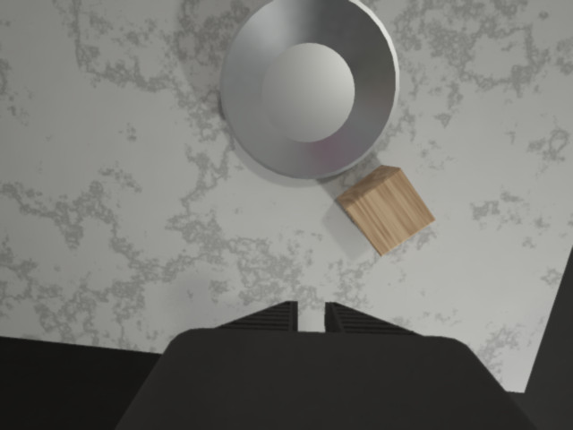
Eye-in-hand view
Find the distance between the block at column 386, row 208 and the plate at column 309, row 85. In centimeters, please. approx. 12.8 cm
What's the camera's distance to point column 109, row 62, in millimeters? approx. 258 mm
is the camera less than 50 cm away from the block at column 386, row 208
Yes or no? yes
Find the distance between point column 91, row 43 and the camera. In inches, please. approx. 10.1 in
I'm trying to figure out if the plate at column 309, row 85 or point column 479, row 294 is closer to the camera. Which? the plate at column 309, row 85
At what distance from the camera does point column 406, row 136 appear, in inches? approx. 10.3 in
